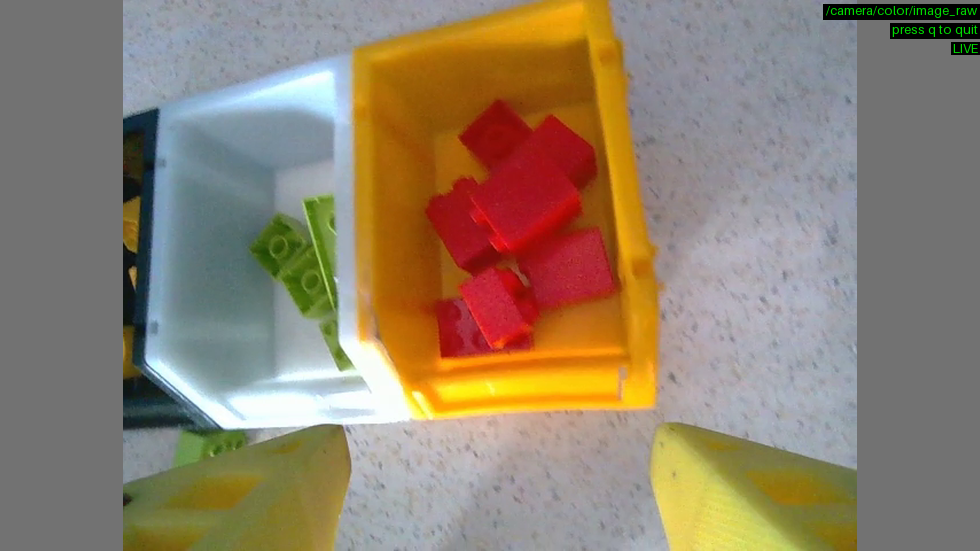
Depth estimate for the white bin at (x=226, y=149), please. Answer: Its depth is about 10.7 inches.
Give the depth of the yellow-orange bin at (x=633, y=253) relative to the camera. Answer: Close to 6.6 inches.
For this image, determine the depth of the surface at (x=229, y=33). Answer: 13.8 inches, roughly.
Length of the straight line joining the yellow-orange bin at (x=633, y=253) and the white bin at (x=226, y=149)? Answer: Somewhere around 9.8 inches.
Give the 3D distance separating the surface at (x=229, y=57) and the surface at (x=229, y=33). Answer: Just about 0.8 inches.
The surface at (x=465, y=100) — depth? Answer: Around 9.6 inches.
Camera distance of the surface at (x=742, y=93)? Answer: Roughly 9.4 inches from the viewpoint.
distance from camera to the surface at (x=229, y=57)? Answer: Maybe 13.6 inches.
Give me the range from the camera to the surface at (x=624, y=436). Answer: It's 9.1 inches away.
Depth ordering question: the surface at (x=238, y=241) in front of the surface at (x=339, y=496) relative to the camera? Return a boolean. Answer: false
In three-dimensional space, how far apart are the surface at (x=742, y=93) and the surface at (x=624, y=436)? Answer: approx 7.6 inches
